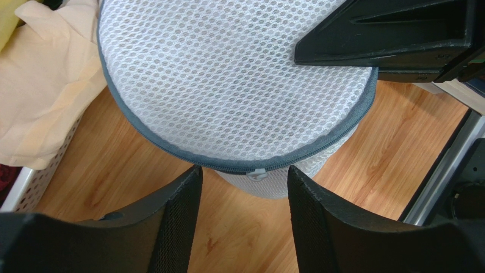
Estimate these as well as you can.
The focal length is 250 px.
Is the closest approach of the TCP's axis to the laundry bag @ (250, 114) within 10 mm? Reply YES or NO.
NO.
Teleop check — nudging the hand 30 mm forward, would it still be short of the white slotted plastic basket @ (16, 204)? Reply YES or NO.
NO.
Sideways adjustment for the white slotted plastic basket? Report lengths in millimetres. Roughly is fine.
left 209
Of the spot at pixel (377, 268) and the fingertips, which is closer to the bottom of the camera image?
The spot at pixel (377, 268).
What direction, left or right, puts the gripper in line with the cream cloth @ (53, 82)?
left
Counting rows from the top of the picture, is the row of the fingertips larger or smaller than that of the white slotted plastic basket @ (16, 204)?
Smaller.
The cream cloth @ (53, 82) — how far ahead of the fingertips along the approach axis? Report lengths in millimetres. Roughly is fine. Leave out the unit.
78
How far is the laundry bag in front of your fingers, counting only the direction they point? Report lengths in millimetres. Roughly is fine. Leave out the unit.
26
